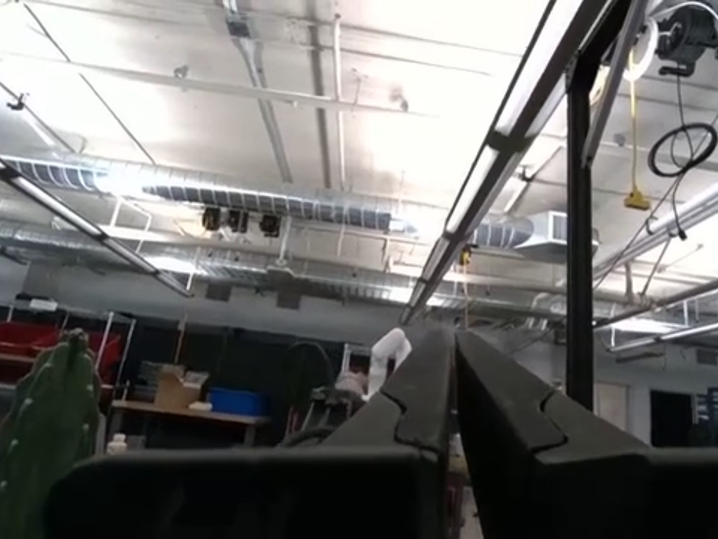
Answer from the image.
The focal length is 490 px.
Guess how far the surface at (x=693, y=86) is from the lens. 2.29 m
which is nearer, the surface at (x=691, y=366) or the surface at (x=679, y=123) The surface at (x=679, y=123)
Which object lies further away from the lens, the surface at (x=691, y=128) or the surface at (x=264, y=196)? The surface at (x=264, y=196)
